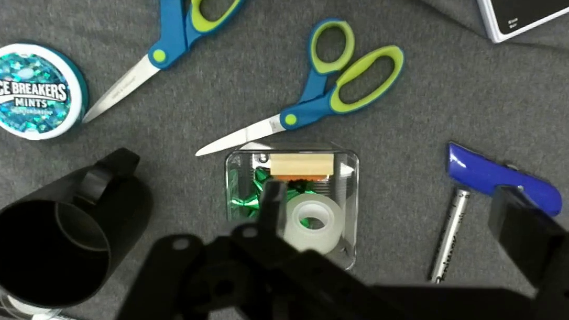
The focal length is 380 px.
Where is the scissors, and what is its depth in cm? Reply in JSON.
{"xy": [182, 29], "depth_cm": 31.8}
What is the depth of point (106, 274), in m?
0.265
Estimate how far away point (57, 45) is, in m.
0.318
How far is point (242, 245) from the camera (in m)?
0.108
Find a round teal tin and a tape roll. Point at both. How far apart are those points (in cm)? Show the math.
Round teal tin: pixel (35, 83), depth ≈ 31.1 cm
Tape roll: pixel (310, 206), depth ≈ 33.4 cm
Difference in the image plane ≈ 24.4 cm
Depth difference = 33.4 − 31.1 = 2.3 cm
Total distance = √(difference in the image plane² + depth difference²) = √(24.4² + 2.3²) = 24.5 cm
